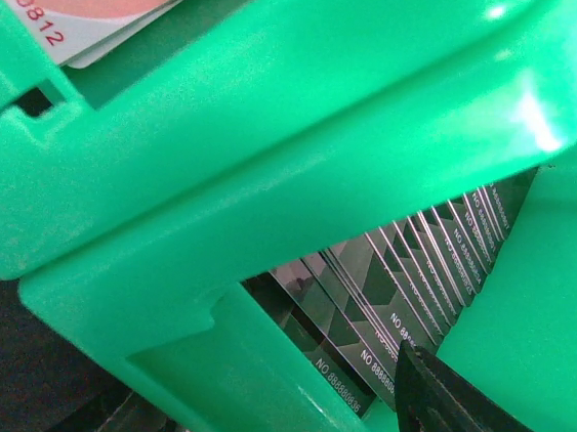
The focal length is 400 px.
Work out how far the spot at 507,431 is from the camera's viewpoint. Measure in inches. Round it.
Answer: Approx. 2 in
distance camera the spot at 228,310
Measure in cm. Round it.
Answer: Approx. 6 cm
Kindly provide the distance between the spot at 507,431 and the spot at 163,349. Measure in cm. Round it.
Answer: Approx. 5 cm
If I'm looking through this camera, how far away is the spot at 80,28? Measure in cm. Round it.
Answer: Approx. 8 cm
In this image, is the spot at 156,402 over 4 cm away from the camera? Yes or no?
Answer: Yes
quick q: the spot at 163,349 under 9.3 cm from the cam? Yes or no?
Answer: Yes
